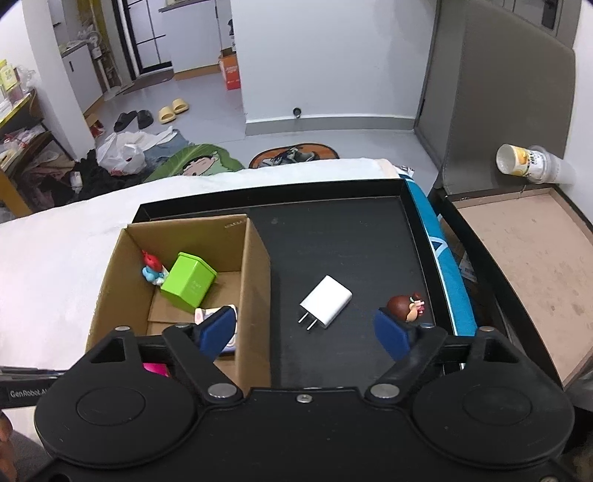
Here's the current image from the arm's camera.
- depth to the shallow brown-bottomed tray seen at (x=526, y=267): 14 inches
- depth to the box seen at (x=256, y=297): 10 inches
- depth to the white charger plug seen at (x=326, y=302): 12 inches
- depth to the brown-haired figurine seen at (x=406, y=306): 11 inches
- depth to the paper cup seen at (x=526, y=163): 16 inches
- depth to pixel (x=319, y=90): 48 inches
